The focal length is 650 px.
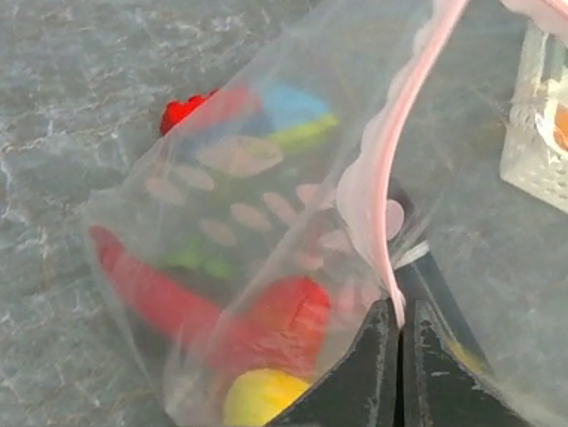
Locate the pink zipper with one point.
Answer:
(379, 154)

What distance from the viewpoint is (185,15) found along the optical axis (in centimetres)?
50.7

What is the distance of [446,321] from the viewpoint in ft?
1.521

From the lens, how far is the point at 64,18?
18.78 inches

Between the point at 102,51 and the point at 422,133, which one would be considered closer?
the point at 102,51

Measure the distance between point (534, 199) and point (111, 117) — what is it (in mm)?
359

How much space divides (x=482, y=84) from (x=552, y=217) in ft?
0.461

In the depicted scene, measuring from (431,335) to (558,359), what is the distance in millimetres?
463

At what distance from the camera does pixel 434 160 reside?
541 mm

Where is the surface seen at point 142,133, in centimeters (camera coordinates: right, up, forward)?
(-9.3, 5.4, 46.8)

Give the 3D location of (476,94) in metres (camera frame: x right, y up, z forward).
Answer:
(0.178, 0.110, 0.579)

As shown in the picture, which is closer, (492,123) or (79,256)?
(79,256)

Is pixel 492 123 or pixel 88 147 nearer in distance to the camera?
pixel 88 147

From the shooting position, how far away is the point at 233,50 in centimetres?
51.1

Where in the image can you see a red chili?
[160, 302]

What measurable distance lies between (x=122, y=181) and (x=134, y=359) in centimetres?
11.6

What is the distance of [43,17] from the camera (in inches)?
18.63

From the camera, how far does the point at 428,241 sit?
0.513m

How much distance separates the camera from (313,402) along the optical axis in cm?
8.9
